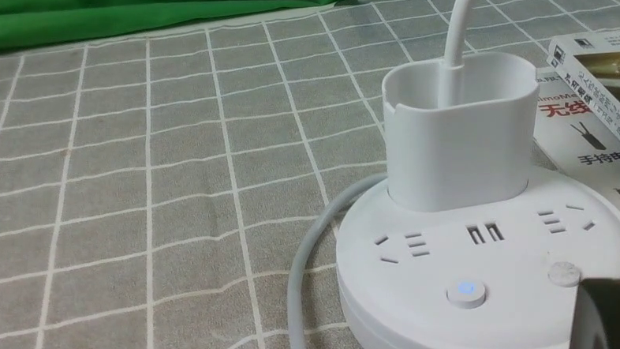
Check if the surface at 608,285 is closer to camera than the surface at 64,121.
Yes.
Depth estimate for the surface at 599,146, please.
Close to 0.392 m.
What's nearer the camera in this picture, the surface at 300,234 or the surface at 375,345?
the surface at 375,345
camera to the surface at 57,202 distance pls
0.408 m from the camera.
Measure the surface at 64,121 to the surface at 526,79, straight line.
My estimate is 0.308 m.
